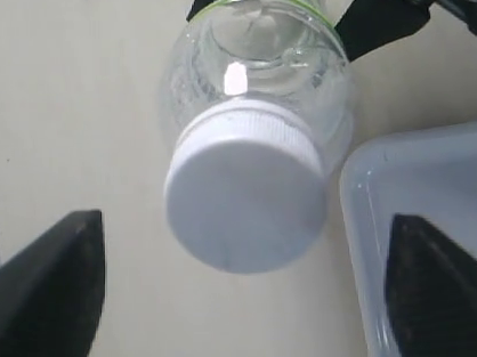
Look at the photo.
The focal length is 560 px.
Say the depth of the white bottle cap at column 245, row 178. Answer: ~123 millimetres
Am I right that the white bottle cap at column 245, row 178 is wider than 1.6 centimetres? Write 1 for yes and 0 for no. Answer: 1
